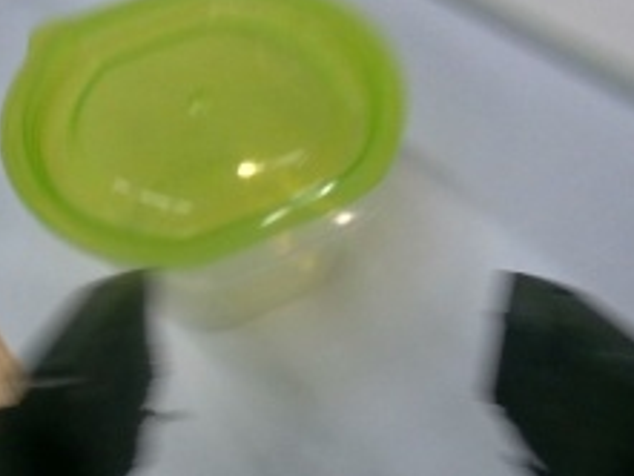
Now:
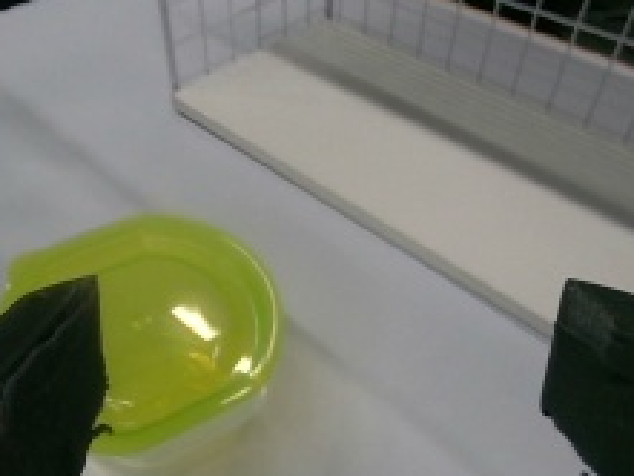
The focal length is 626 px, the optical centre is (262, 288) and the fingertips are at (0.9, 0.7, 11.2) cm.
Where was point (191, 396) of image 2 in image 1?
[261, 205]
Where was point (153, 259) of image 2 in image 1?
[224, 31]
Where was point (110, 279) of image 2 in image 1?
[163, 55]
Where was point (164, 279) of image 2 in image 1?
[238, 57]
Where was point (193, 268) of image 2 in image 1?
[279, 44]
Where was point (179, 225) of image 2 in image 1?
out of view
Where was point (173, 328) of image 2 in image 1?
[245, 120]
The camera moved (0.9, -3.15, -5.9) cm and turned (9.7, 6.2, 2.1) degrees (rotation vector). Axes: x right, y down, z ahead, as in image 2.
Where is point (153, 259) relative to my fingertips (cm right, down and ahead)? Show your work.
In image 1: (224, 31)
Lens distortion: small
Without the rotation = (224, 31) rotated by (-9.7, -6.2, -2.1) degrees = (152, 148)
Shift in y = 148 − 259 = -111 px
Pixels from centre = 148 − 288 = -140 px
Depth = (focal length × move down − pixels from centre × move ahead) / shift = (626 × (-3.15) − (-140) × (-5.9)) / (-111) = (-1971.9 − 826) / (-111) = -2797.9 / (-111) = 25.2 cm
Right of the camera = (x − centre x) × depth / focal length = (153 − 262) × 25.2 / 626 = -4.4 cm
Down from the camera = (y − centre y) × depth / focal length = (259 − 288) × 25.2 / 626 = -1.2 cm
Offset = (right, down, depth) − fingertips = (-4.4, -1.2, 25.2) − (0.9, 0.7, 11.2) = (-5.3, -1.9, 14.0) cm
Would closing now pinch that exact spot? no
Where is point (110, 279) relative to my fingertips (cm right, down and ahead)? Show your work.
In image 1: (163, 55)
Lens distortion: small
Without the rotation = (163, 55) rotated by (-9.7, -6.2, -2.1) degrees = (92, 171)
Shift in y = 171 − 279 = -108 px
Pixels from centre = 171 − 288 = -117 px
Depth = (focal length × move down − pixels from centre × move ahead) / shift = (626 × (-3.15) − (-117) × (-5.9)) / (-108) = (-1971.9 − 690.3) / (-108) = -2662.2 / (-108) = 24.6 cm
Right of the camera = (x − centre x) × depth / focal length = (110 − 262) × 24.6 / 626 = -6.0 cm
Down from the camera = (y − centre y) × depth / focal length = (279 − 288) × 24.6 / 626 = -0.4 cm
Offset = (right, down, depth) − fingertips = (-6.0, -0.4, 24.6) − (0.9, 0.7, 11.2) = (-6.9, -1.1, 13.4) cm
Would closing now pinch that exact spot? no
